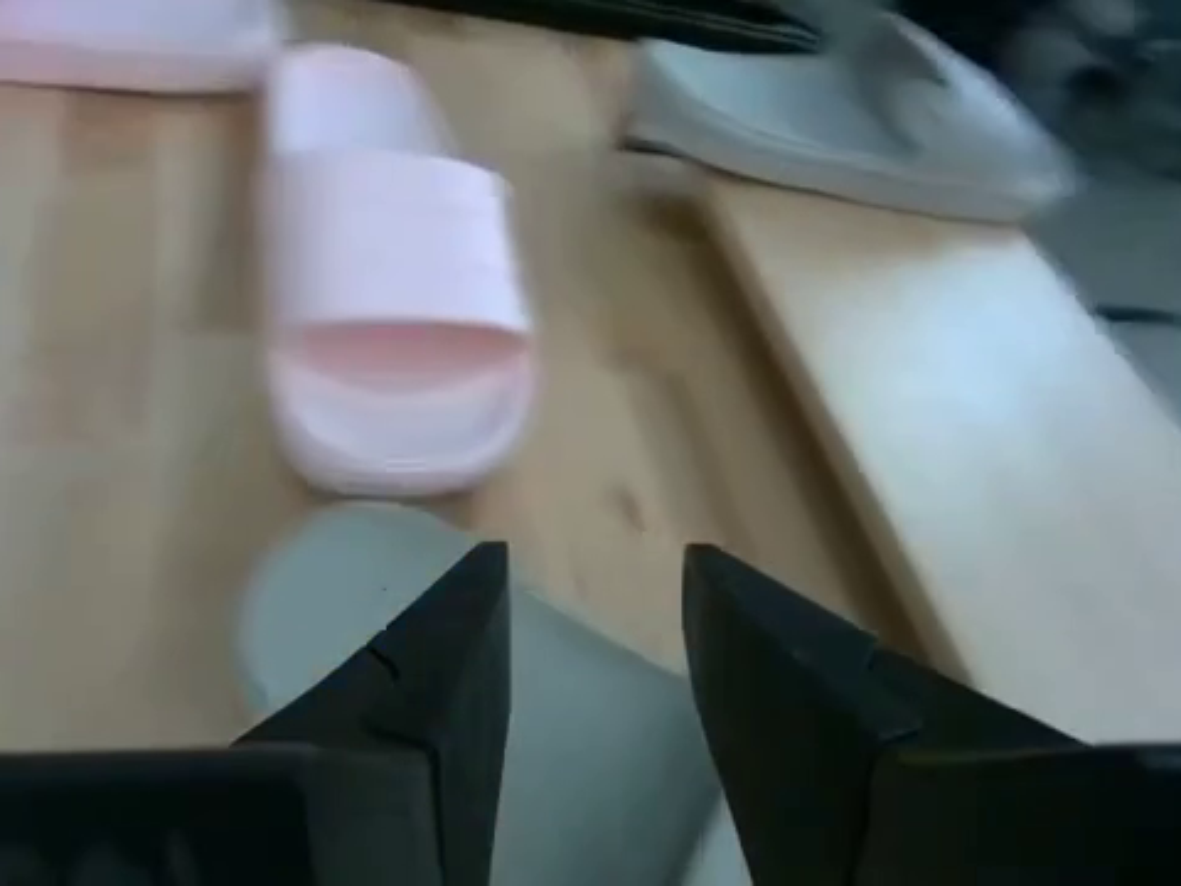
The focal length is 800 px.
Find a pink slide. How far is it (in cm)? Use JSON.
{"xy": [399, 328], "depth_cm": 27.4}
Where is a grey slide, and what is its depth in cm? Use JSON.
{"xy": [879, 124], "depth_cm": 39.8}
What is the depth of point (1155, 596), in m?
0.292
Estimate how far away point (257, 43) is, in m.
0.377
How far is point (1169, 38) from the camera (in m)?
2.523
